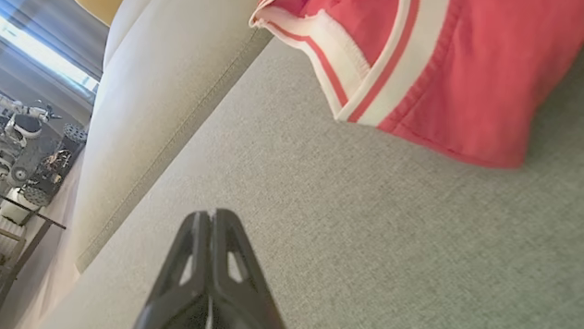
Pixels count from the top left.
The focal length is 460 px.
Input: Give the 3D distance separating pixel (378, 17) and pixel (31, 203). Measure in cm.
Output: 365.2 centimetres
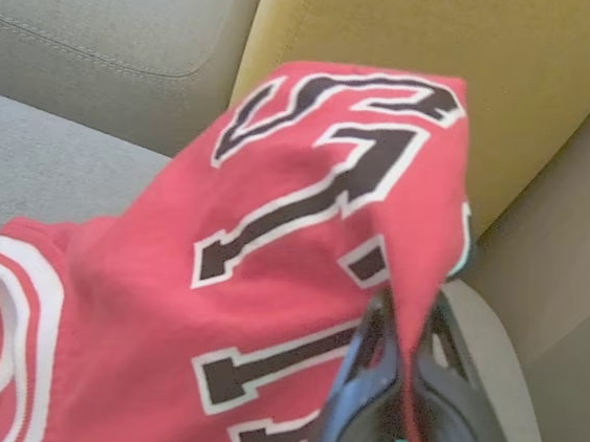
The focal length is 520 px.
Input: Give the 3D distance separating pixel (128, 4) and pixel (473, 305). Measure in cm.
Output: 47.5 centimetres
